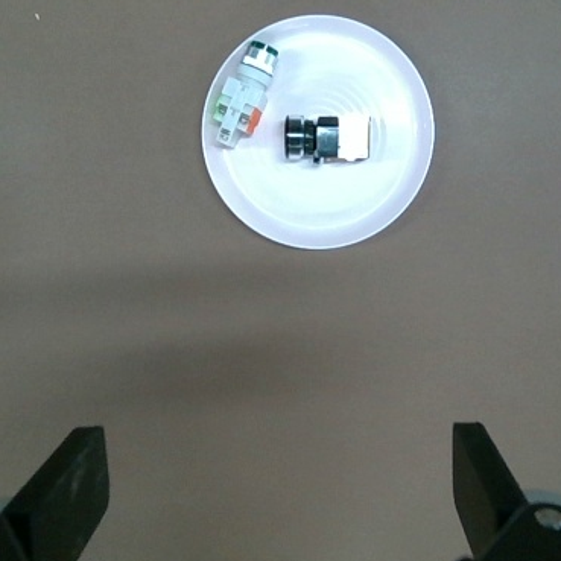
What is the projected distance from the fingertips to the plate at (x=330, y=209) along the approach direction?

Around 32.8 centimeters.

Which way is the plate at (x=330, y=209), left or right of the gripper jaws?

Right.

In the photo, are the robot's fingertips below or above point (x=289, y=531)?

Above.

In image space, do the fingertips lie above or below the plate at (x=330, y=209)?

Below.

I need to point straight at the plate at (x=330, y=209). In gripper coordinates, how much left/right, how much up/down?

Right 2.4 centimeters; up 3.2 centimeters.

